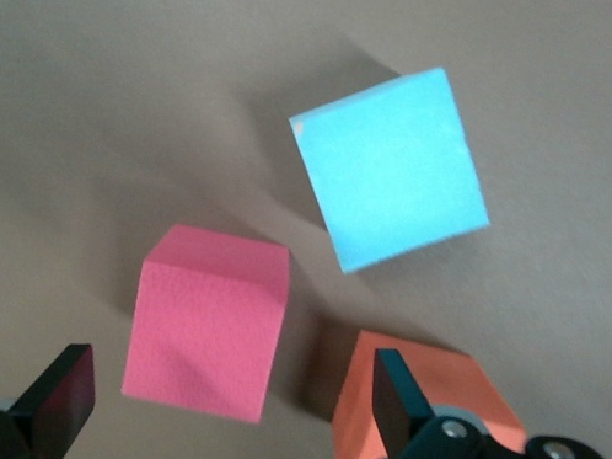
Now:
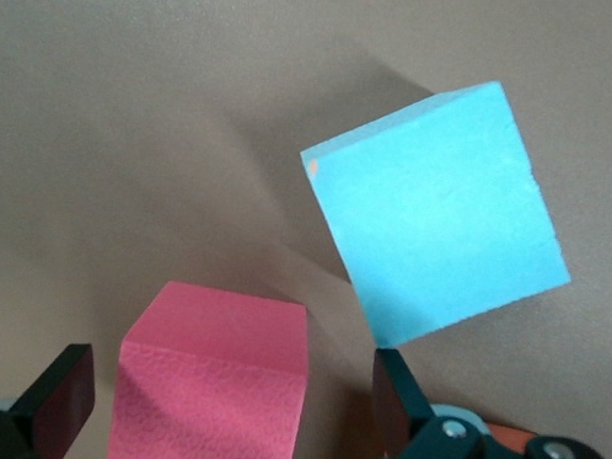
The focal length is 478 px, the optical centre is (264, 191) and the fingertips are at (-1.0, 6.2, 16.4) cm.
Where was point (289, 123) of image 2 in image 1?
[280, 94]
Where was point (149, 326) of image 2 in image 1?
[163, 253]
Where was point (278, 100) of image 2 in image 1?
[272, 74]
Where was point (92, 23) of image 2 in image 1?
[116, 3]
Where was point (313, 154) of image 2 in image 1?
[300, 119]
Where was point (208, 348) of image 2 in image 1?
[212, 270]
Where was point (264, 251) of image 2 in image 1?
[255, 200]
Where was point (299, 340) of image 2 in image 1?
[283, 273]
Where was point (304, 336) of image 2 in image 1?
[286, 270]
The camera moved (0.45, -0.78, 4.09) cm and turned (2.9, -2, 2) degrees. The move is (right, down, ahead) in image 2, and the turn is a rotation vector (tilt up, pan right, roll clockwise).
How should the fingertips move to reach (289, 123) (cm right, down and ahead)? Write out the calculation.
Match in image 1: (280, 94)
Lens distortion: small
With the camera's turn undone = (280, 94) rotated by (-2.9, 2, -2) degrees = (294, 118)
Disparity in x = 294 - 289 = 5 px, too small to triangulate
Depth by eye ≈ 19.3 cm
Right of the camera = (x - centre x) · depth / focal length = (289 - 264) · 19.3 / 478 = 1.0 cm
Down from the camera = (y - centre y) · depth / focal length = (123 - 191) · 19.3 / 478 = -2.7 cm
Offset = (right, down, depth) - fingertips = (1.0, -2.7, 19.3) - (-1.0, 6.2, 16.4) = (2.0, -8.9, 2.9) cm
Would the fingertips close on that exact spot? no
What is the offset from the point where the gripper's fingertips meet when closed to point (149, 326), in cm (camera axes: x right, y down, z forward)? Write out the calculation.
Match in image 1: (163, 253)
Lens distortion: small
With the camera's turn undone = (163, 253) rotated by (-2.9, 2, -2) degrees = (182, 280)
Disparity in y = 280 - 326 = -46 px
Pixels from centre = 280 - 191 = 89 px
Depth = (focal length · move down - pixels from centre · move ahead) / disparity = (478 · (-0.78) - 89 · 4.09) / (-46) = (-372.84 - 364.01) / (-46) = -736.85 / (-46) = 16.0 cm
Right of the camera = (x - centre x) · depth / focal length = (149 - 264) · 16.0 / 478 = -3.8 cm
Down from the camera = (y - centre y) · depth / focal length = (326 - 191) · 16.0 / 478 = 4.5 cm
Offset = (right, down, depth) - fingertips = (-3.8, 4.5, 16.0) - (-1.0, 6.2, 16.4) = (-2.8, -1.7, -0.4) cm
Would the fingertips close on that exact spot? maybe
